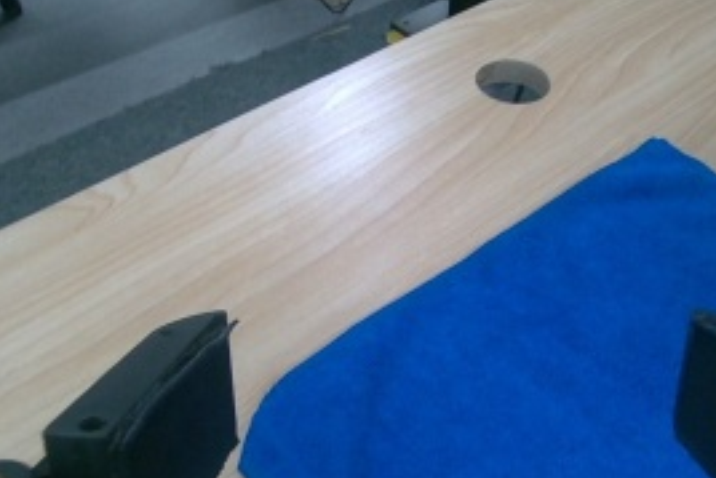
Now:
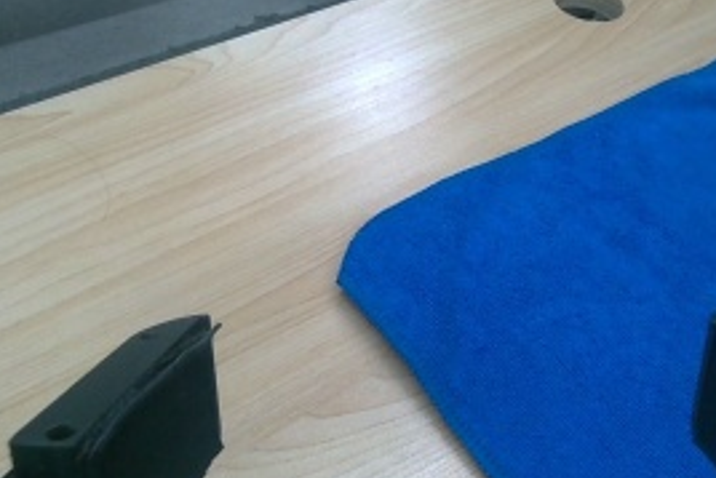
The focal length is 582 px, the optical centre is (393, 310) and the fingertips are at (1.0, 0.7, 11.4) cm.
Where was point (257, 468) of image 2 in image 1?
out of view
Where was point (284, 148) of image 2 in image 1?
[188, 295]
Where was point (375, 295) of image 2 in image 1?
out of view
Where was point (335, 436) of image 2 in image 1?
out of view
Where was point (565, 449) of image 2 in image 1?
out of view
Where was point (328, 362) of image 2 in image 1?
out of view
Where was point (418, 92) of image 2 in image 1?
[332, 209]
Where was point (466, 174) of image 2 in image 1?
[380, 314]
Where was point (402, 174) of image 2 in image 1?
[315, 315]
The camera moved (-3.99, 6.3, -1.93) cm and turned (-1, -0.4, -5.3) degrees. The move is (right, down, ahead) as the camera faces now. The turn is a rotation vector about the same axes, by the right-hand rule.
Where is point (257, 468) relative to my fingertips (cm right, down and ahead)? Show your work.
Same point in image 1: out of view, so can't triangulate
Estimated depth ≈ 20.7 cm
Right of the camera = (x - centre x) · depth / focal length = (257 - 393) · 20.7 / 582 = -4.8 cm
Down from the camera = (y - centre y) · depth / focal length = (468 - 310) · 20.7 / 582 = 5.6 cm
From the fingertips = (right, down, depth) - fingertips = (-4.8, 5.6, 20.7) - (1.0, 0.7, 11.4) = (-5.8, 4.9, 9.3) cm
If I closed now, would that point be between the fingertips? no
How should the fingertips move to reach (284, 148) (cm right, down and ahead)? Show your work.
Same point in image 1: (188, 295)
Lens distortion: small
Corrected for the turn = (188, 295) rotated by (1, 0.4, 5.3) degrees = (195, 266)
Disparity in y = 266 - 148 = 118 px
Pixels from centre = 266 - 310 = -44 px
Depth = (focal length · move down - pixels from centre · move ahead) / disparity = (582 · 6.3 - (-44) · (-1.93)) / 118 = (3666.6 - 84.92) / 118 = 3581.68 / 118 = 30.4 cm
Right of the camera = (x - centre x) · depth / focal length = (284 - 393) · 30.4 / 582 = -5.7 cm
Down from the camera = (y - centre y) · depth / focal length = (148 - 310) · 30.4 / 582 = -8.5 cm
From the fingertips = (right, down, depth) - fingertips = (-5.7, -8.5, 30.4) - (1.0, 0.7, 11.4) = (-6.7, -9.2, 19.0) cm
If I closed now, would that point be between the fingertips? no
